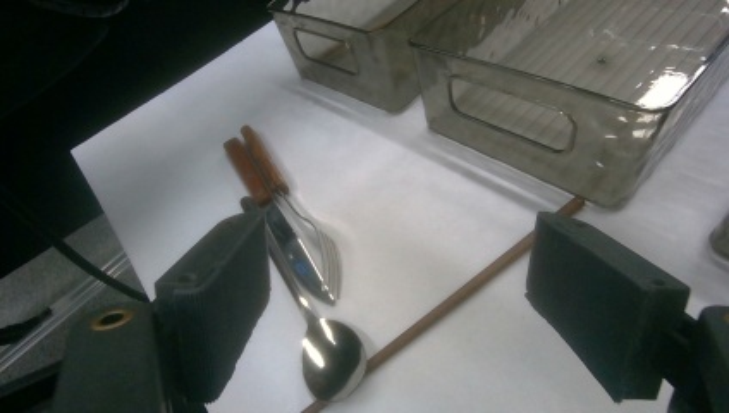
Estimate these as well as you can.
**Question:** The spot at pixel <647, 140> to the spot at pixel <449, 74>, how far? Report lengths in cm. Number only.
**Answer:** 11.3

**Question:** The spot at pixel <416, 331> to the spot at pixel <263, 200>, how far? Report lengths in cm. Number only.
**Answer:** 15.5

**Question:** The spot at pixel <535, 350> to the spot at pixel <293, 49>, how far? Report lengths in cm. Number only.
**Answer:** 33.3

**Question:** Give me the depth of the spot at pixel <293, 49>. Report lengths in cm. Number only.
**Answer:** 37.1

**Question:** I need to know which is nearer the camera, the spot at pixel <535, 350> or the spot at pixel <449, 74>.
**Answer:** spot at pixel <535, 350>

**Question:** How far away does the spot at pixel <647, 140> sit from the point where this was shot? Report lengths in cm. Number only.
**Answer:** 17.3

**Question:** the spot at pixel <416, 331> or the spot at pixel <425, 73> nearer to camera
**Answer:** spot at pixel <416, 331>

